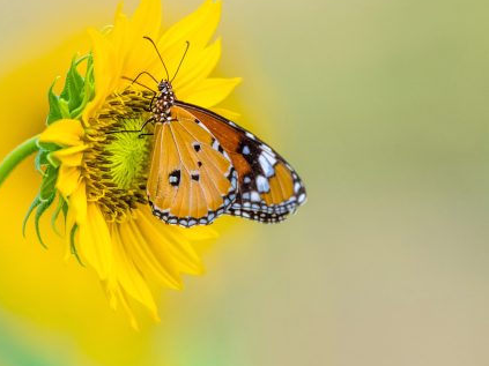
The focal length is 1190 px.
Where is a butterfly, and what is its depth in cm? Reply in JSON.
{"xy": [213, 166], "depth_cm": 29.2}
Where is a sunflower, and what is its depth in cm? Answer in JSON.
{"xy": [120, 156], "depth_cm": 29.5}
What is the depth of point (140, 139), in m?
0.30
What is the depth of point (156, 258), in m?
0.31
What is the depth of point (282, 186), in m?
0.29
